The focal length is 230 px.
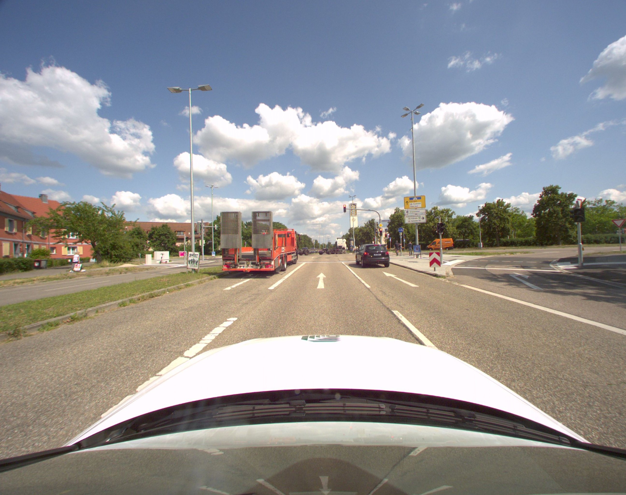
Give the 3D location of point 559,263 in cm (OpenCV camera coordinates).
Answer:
(1533, 108, 1482)

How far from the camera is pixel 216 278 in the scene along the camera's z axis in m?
11.6

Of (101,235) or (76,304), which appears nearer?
(76,304)

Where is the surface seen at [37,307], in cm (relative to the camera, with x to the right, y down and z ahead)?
(-681, 146, 570)

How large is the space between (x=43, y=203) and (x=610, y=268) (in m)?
64.8

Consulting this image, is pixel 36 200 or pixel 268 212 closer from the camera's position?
pixel 268 212

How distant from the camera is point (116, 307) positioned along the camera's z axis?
19.9 ft

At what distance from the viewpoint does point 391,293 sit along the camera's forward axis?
23.8 feet

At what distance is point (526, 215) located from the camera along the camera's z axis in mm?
66122

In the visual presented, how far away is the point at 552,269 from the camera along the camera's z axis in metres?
12.6

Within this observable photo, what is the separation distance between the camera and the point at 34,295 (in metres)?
9.16

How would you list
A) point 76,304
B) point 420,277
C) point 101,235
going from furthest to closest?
point 101,235
point 420,277
point 76,304

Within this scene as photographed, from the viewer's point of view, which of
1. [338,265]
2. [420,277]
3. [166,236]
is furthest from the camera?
[166,236]

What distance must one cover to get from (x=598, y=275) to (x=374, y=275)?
29.5ft

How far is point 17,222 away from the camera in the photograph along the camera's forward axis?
28084mm

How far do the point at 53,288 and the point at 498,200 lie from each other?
62.1m

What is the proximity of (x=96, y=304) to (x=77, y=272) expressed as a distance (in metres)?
19.0

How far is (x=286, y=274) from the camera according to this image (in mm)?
12947

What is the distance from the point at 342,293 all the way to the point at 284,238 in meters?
13.0

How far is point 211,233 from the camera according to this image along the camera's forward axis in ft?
233

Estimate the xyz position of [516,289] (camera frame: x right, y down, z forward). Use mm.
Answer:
(6333, 1370, 7459)

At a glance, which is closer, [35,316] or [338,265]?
[35,316]

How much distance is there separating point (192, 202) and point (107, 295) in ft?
22.6
